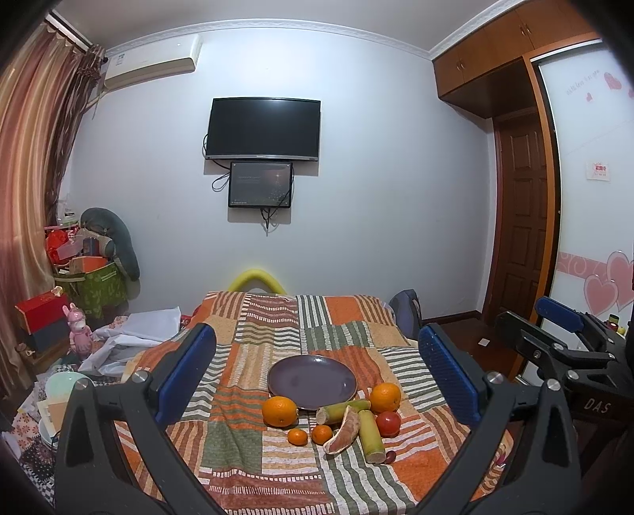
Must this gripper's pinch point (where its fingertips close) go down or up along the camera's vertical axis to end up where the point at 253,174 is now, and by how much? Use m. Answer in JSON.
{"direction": "up", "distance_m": 0.526}

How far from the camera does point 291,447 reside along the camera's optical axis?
30.1 centimetres

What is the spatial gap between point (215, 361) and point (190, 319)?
485mm

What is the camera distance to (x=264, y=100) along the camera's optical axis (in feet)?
4.323

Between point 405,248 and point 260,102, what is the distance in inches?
57.52

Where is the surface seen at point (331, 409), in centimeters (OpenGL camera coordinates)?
(2.3, -26.3, -35.7)

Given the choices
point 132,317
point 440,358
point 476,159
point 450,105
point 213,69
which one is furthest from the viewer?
point 476,159

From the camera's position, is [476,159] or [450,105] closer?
[450,105]

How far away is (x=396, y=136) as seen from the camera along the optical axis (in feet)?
5.240

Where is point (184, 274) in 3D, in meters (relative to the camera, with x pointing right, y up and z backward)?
(-0.910, -0.129, -1.482)

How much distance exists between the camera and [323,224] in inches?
63.48

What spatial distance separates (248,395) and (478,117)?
2.704m

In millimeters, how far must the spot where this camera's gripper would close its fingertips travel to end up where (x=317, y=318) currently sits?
688

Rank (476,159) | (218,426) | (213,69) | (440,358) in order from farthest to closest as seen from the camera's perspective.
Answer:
(476,159) → (213,69) → (218,426) → (440,358)

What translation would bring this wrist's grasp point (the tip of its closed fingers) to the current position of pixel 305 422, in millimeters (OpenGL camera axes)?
(-23, -271, -238)

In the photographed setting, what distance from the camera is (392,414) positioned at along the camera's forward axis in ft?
1.170

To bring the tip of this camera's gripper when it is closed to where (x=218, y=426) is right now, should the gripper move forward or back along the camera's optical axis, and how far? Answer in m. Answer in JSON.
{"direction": "forward", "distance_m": 0.183}

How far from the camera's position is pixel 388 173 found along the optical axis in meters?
1.636

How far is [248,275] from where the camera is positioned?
153.4 centimetres

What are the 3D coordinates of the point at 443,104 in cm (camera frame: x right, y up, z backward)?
(110.1, 132.4, -162.3)

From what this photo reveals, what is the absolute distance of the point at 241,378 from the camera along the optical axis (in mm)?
467

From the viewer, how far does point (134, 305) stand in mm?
1429

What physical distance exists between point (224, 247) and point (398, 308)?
4.141ft

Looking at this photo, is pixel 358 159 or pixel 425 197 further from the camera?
pixel 425 197

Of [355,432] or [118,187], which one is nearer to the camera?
[355,432]

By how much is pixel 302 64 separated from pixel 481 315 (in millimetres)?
2695

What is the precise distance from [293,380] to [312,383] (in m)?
0.042
